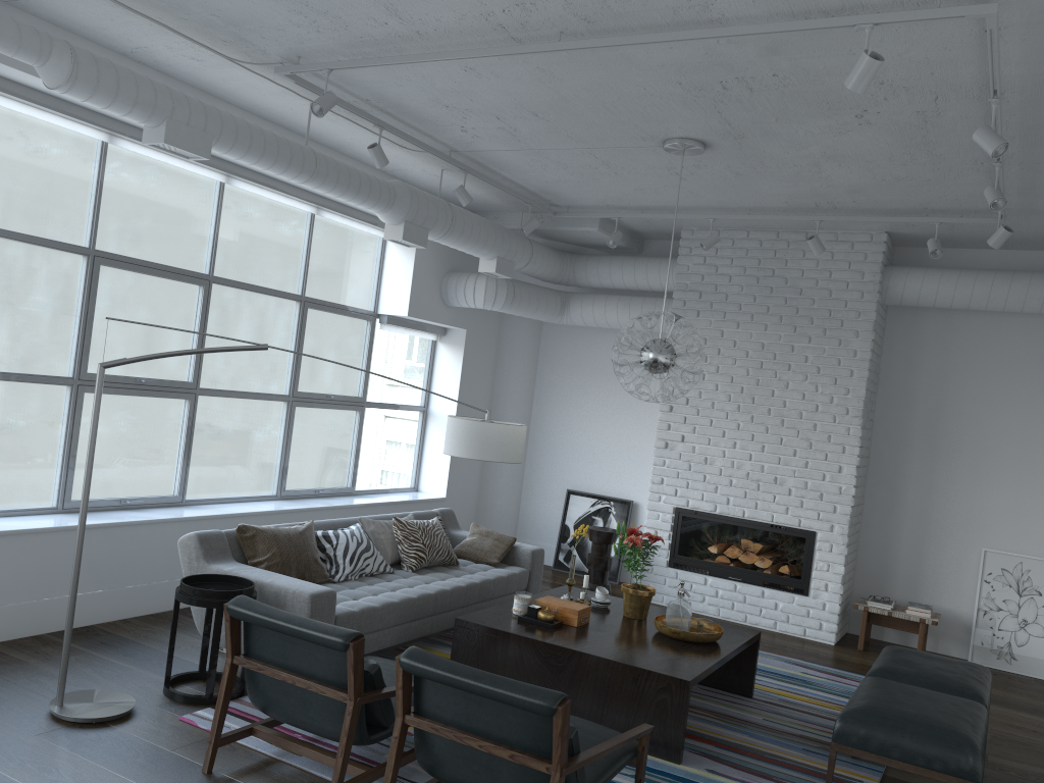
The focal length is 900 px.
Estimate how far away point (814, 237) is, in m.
6.506
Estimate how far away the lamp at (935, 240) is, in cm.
617.2
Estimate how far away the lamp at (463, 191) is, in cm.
636.8
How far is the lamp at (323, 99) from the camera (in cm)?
458.8
